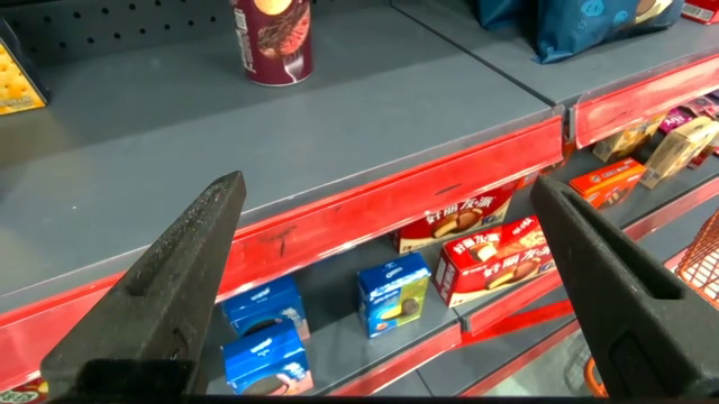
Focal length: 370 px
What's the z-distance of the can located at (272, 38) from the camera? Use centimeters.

28.6

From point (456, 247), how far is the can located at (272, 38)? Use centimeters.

39.8

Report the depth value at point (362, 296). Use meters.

0.509

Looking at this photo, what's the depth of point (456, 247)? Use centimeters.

56.2

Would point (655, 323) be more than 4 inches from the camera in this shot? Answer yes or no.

No

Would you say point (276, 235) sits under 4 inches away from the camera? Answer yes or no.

No

